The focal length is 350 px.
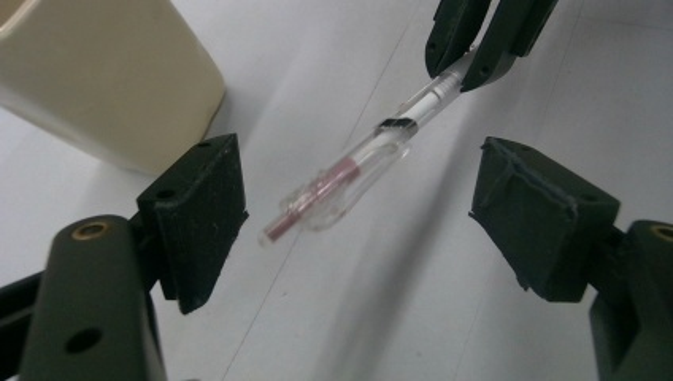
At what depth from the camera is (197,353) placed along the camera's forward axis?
169 millimetres

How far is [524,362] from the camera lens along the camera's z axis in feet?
0.459

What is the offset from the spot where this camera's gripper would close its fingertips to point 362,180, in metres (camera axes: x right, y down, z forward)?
(0.004, 0.001, 0.011)

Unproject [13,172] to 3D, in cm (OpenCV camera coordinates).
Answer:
(-23.4, -1.3, 24.7)

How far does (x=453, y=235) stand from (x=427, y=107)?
0.223 feet

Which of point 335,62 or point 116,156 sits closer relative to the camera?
point 116,156

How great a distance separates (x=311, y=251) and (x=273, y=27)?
0.551ft

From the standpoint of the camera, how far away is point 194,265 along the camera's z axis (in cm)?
8.0

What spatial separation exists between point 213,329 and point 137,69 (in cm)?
13.1

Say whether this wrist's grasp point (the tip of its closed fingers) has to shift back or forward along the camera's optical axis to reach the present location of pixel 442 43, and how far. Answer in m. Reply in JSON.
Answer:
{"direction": "forward", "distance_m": 0.029}

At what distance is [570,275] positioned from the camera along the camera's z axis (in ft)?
0.259

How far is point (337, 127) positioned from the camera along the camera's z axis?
203mm

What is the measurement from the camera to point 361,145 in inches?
4.84

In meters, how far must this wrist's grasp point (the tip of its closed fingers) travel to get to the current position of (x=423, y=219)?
0.077

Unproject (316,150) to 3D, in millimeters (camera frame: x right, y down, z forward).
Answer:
(-12, -24, 200)

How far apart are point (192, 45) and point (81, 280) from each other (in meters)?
0.165

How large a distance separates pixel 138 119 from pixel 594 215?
0.184m

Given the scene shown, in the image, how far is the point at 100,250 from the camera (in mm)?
68

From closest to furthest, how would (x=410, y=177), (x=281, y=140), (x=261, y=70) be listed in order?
1. (x=410, y=177)
2. (x=281, y=140)
3. (x=261, y=70)

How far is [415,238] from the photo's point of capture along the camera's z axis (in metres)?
0.169

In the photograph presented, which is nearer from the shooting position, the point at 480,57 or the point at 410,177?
the point at 480,57

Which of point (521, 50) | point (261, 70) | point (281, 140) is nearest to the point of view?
point (521, 50)

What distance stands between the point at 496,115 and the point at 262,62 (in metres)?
0.154

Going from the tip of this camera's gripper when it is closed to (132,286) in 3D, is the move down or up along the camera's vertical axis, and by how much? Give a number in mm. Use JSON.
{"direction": "down", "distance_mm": 21}

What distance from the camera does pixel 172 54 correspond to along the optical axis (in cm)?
17.6

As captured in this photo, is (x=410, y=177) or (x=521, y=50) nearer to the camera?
(x=521, y=50)

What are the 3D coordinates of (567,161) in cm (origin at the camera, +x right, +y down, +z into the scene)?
(11.3, -1.5, 16.7)
